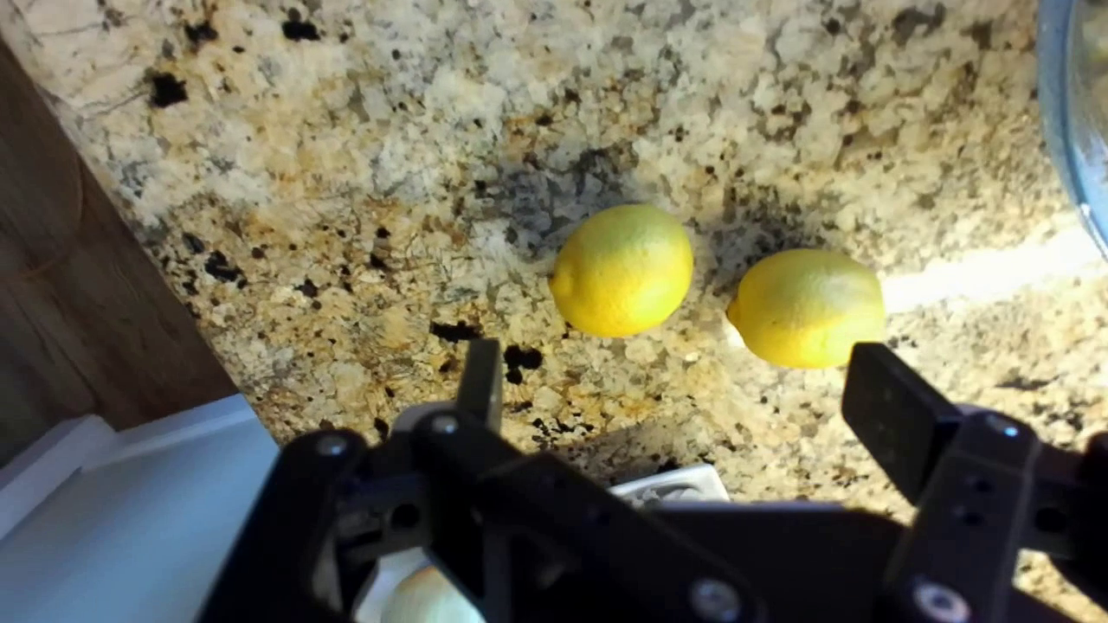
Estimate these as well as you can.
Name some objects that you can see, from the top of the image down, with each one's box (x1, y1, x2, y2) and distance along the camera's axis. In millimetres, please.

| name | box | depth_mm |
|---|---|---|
| yellow lemon | [549, 204, 693, 337] | 276 |
| yellow lemon | [726, 249, 885, 369] | 287 |

